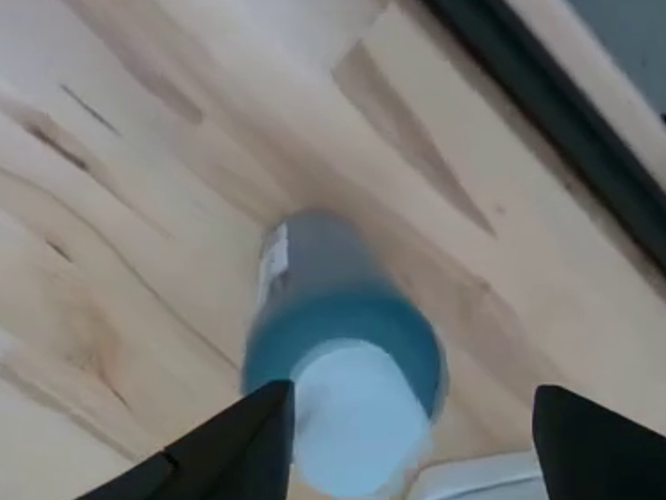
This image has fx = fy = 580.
[request] Tell me how much farther the gripper must advance to line up with the white cap near (363, 438).
[reply] 0.8 cm
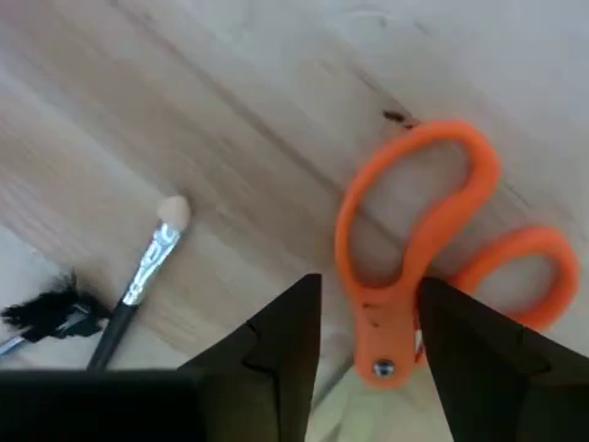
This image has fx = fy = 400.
[request] Tell me how much farther the gripper must advance to line up with the silver ferrule near (166, 233).
[reply] 1.1 cm
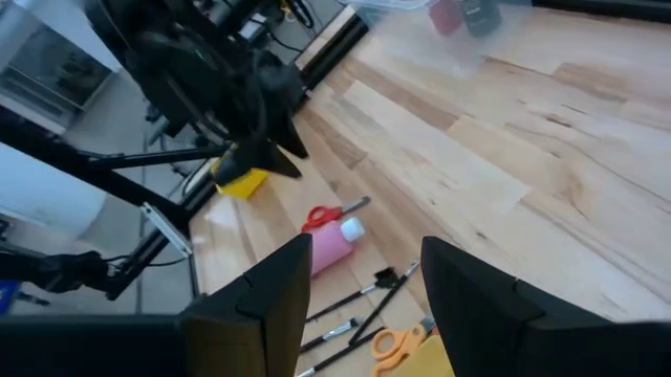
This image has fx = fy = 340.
[request] Tell me how much farther the gripper must advance to line up with the orange-handled scissors near (409, 338).
[reply] 18.5 cm
